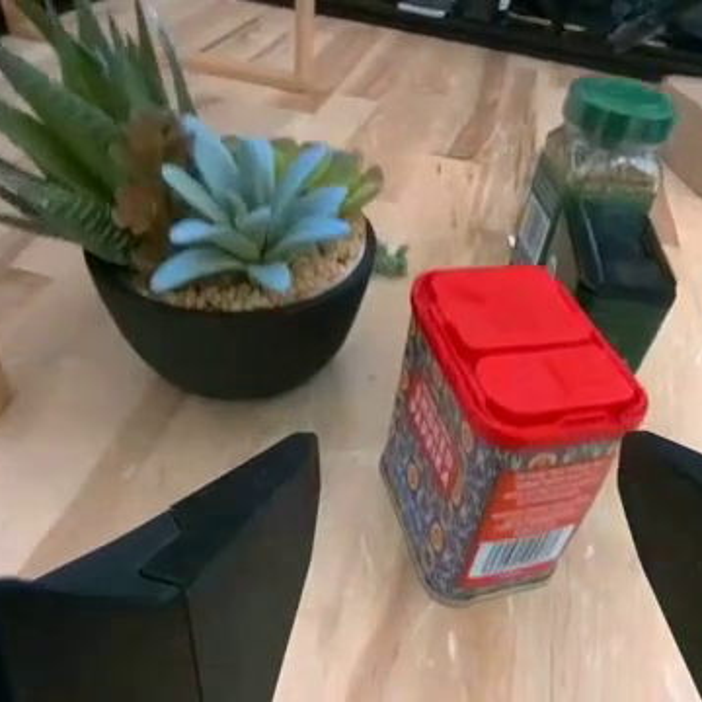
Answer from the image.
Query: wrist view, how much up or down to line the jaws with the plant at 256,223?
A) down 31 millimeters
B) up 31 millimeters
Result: B
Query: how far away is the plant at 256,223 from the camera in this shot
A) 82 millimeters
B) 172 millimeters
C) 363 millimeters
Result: B
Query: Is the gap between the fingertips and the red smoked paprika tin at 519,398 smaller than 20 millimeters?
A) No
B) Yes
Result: A
